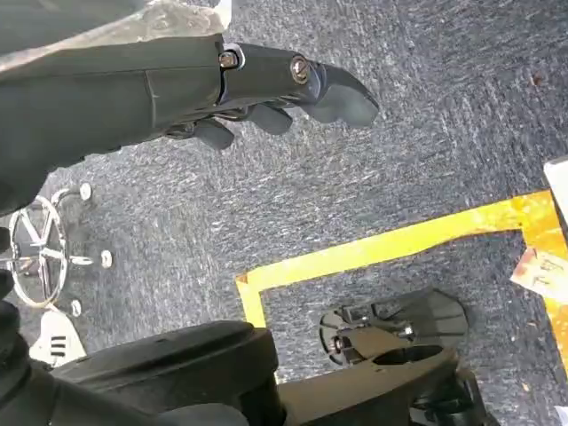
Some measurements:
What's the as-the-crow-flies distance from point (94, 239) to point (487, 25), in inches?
The vector from point (94, 239) to point (487, 25) has a length of 38.0 inches.

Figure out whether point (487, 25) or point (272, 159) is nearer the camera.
Comparing how far point (272, 159) and point (487, 25) are from the camera, the nearer is point (487, 25).

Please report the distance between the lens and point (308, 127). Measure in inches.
The depth of point (308, 127) is 27.4 inches.

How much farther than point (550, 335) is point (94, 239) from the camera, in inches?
Along the optical axis, point (94, 239) is offset behind point (550, 335) by 18.7 inches.

